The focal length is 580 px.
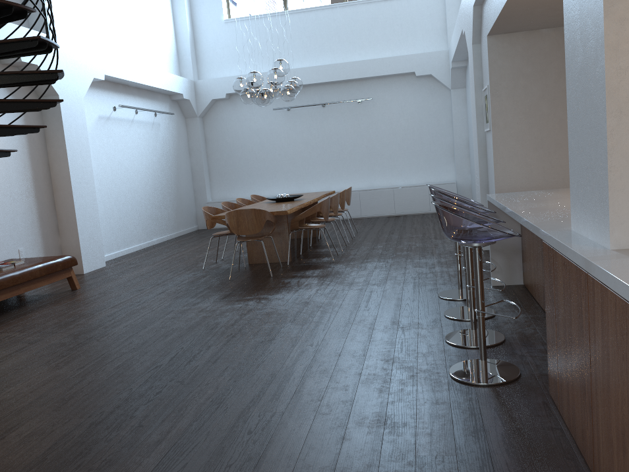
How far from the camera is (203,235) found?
40.1 ft

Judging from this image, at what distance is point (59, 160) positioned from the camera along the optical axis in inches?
327

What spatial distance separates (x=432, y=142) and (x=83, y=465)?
1105cm

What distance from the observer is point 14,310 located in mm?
6360

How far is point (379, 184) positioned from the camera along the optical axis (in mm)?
13018

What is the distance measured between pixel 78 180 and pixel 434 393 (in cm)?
691

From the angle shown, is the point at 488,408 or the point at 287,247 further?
the point at 287,247

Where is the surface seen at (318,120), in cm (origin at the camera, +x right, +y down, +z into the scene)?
(8, -258, 1306)

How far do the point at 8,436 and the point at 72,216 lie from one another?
18.8 feet

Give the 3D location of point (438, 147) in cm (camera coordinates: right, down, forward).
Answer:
(268, -192, 1268)

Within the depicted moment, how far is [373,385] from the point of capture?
3.36 metres

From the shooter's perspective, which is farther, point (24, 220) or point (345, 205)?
point (345, 205)

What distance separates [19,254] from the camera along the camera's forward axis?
761 cm

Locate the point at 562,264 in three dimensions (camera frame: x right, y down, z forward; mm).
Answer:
(1076, 123, 2536)

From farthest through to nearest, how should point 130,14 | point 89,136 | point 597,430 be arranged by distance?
point 130,14
point 89,136
point 597,430

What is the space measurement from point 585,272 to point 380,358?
1.85 metres

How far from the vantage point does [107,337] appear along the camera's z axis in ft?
16.1

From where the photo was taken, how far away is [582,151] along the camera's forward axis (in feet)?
8.37

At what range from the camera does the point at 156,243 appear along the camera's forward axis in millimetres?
11442

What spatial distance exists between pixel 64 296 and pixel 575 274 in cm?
609

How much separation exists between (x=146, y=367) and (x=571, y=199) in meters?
2.92

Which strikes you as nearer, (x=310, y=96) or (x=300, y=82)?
(x=300, y=82)

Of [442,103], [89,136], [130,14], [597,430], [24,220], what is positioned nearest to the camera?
[597,430]
